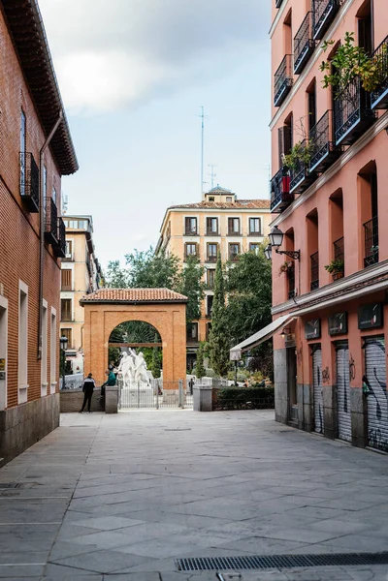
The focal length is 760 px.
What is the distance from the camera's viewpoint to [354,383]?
1578 cm

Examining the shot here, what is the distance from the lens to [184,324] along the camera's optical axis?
36.9 meters

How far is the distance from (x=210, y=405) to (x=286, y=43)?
13.7 m

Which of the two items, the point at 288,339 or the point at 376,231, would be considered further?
the point at 288,339

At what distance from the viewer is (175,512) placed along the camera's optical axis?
8492 millimetres

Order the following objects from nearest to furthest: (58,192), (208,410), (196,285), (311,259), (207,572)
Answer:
(207,572) → (311,259) → (58,192) → (208,410) → (196,285)

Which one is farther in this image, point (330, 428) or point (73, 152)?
point (73, 152)

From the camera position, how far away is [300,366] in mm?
20469

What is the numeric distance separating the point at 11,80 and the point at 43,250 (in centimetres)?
502

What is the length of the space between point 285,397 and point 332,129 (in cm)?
838

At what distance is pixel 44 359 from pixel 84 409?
403 inches

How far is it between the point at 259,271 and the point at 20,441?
92.7 ft

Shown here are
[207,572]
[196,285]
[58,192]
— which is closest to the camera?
[207,572]

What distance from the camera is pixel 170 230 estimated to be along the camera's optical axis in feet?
262

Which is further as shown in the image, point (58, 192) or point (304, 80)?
point (58, 192)

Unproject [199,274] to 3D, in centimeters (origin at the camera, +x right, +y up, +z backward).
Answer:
(50, 149, -7075)

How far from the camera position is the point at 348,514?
8.22 m

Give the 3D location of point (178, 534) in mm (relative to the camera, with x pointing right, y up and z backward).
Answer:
(-146, -2365, -7363)

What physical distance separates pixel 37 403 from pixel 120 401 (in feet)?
48.9

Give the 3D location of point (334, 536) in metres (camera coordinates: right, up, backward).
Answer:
(1.31, -2.31, -7.11)

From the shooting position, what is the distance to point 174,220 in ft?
255

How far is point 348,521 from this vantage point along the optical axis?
25.7 feet

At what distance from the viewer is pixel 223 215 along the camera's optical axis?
257 ft
